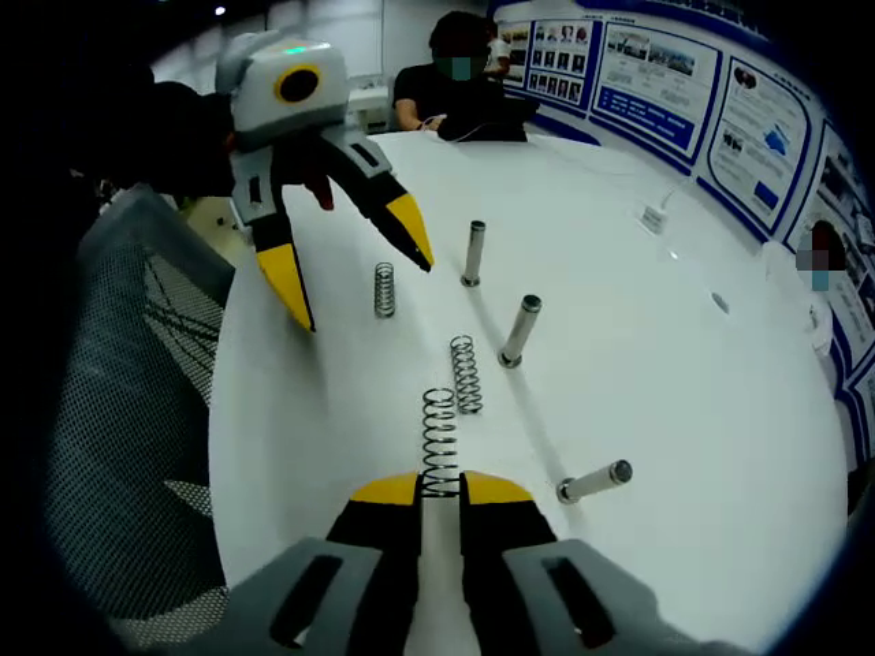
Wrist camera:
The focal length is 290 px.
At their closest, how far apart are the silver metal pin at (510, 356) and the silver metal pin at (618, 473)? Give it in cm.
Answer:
8 cm
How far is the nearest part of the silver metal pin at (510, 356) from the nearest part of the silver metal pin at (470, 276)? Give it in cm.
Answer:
7 cm
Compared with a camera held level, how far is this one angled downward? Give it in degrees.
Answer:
51°
